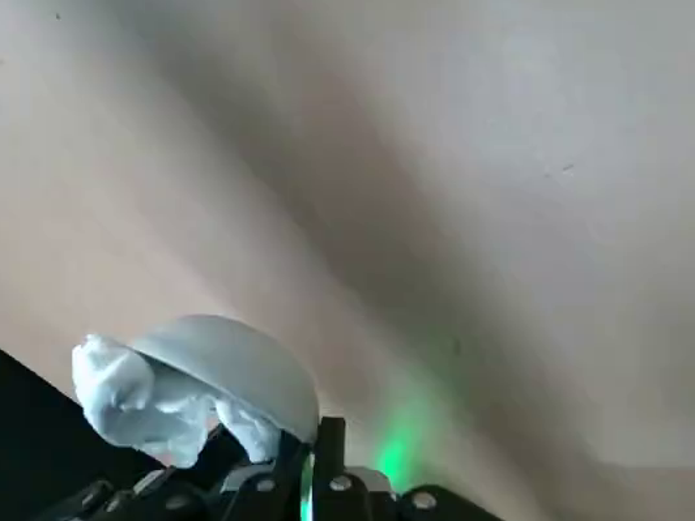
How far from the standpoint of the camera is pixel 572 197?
0.952 feet

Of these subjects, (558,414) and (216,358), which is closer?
(216,358)

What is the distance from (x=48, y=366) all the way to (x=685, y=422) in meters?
0.913

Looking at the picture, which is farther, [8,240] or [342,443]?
[8,240]

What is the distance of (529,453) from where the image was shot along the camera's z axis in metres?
0.504

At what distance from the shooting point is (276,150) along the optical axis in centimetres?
34.6

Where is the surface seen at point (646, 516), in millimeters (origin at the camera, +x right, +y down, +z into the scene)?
(300, 258, 504)

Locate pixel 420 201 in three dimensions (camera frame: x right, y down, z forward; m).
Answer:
(0.048, -0.039, 0.333)

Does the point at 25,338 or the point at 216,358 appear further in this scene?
the point at 25,338

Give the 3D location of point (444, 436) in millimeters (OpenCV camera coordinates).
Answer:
(104, 190, 541)

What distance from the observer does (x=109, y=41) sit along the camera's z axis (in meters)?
0.332

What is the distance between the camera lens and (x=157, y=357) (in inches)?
5.27

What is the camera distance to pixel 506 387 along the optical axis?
440 millimetres

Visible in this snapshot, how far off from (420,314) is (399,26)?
8.94 inches

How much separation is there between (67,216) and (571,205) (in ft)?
1.492

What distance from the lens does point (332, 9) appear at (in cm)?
26.4

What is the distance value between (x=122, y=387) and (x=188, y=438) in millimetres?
33

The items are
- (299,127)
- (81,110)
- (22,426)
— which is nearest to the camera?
(299,127)

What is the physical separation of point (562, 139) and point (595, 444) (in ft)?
1.032

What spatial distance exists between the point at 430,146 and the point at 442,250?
0.272ft

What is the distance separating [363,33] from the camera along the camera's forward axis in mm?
267

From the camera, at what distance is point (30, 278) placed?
635 mm

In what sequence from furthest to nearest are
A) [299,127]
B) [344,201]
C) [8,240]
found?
[8,240] → [344,201] → [299,127]
